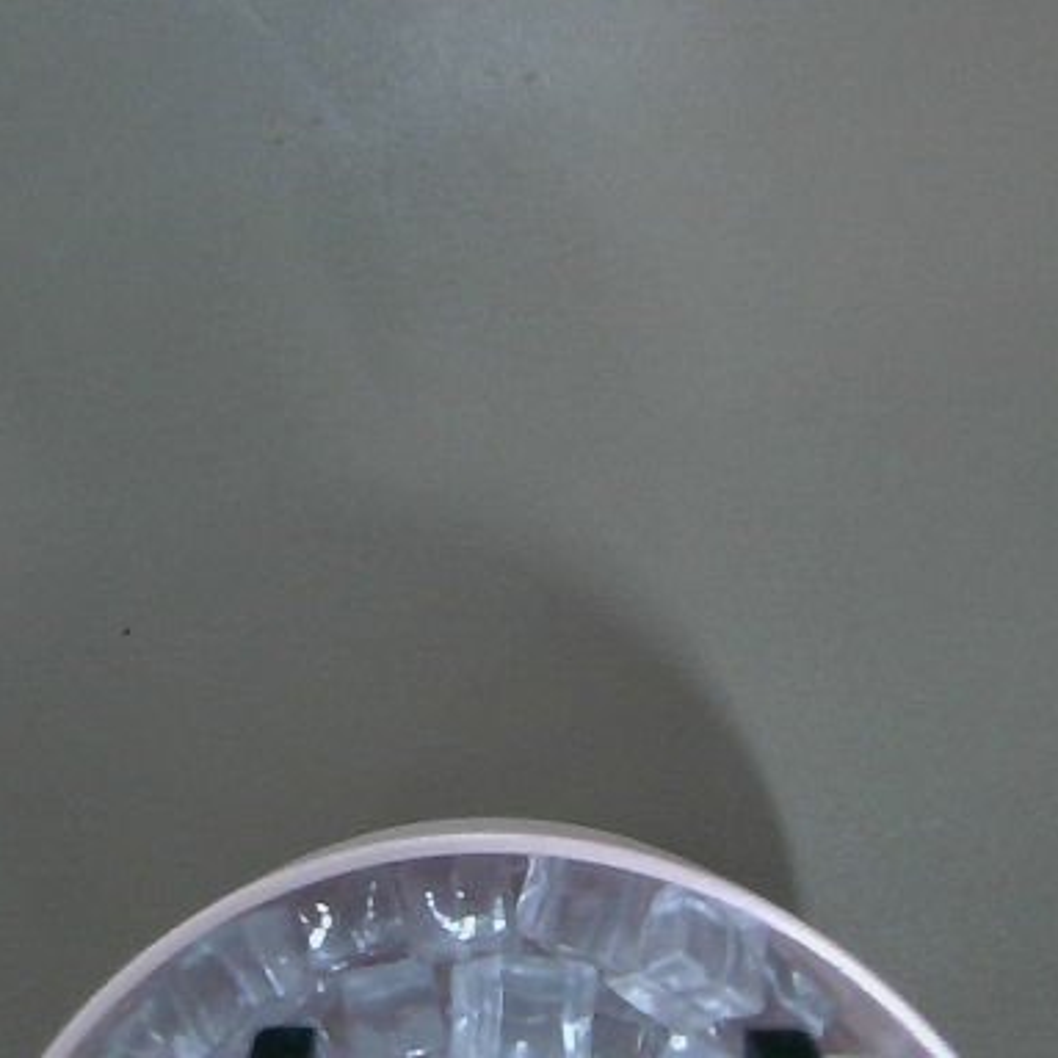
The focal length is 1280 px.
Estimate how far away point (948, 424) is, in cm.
31.5
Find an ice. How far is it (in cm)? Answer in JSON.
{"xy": [517, 1004], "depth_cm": 23.9}
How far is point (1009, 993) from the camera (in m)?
0.307
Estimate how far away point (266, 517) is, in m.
0.322
